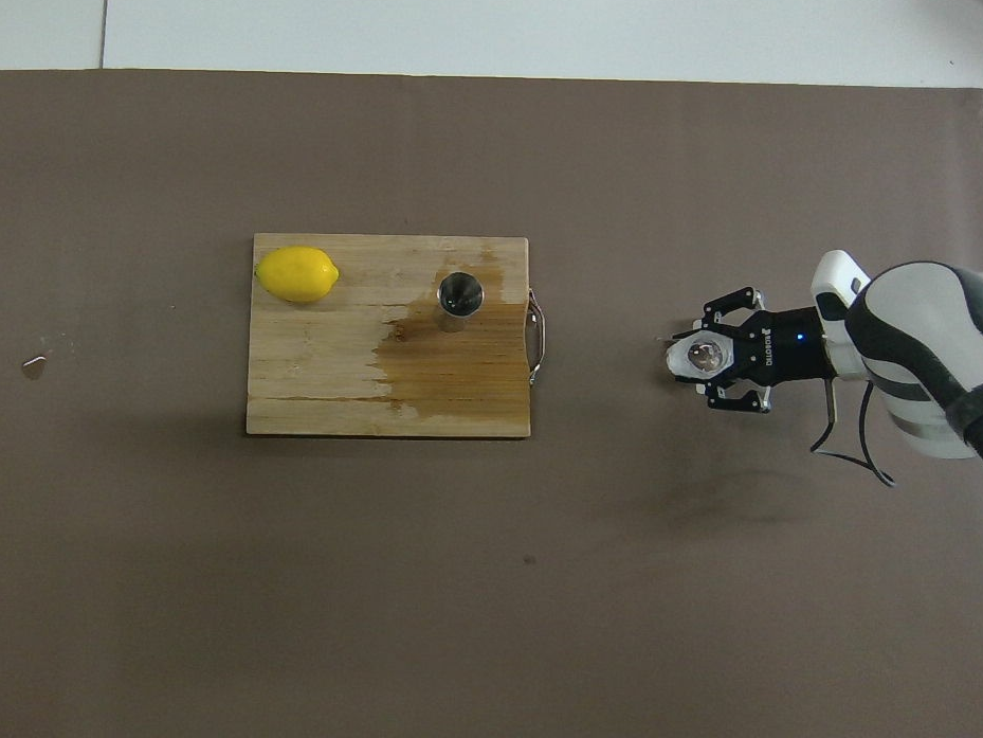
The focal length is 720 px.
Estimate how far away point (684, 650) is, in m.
0.842
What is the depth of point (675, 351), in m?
0.869
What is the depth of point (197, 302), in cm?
88.7
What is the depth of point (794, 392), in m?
0.884
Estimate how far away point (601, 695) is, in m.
0.829
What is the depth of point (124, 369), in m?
0.873
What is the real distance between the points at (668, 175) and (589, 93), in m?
0.145
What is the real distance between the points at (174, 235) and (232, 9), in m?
0.312
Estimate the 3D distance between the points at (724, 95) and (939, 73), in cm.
28.3
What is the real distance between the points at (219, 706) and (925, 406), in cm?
76.3
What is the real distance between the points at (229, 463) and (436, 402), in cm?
25.6
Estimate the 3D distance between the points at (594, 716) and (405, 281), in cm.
54.8
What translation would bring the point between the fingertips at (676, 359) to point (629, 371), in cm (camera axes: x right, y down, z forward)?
-5.3, 1.4, 1.2
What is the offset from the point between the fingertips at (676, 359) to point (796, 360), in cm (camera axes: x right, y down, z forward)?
7.3, 0.1, -13.1
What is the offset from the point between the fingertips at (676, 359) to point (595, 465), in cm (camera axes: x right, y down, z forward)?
-10.1, 12.6, -1.0
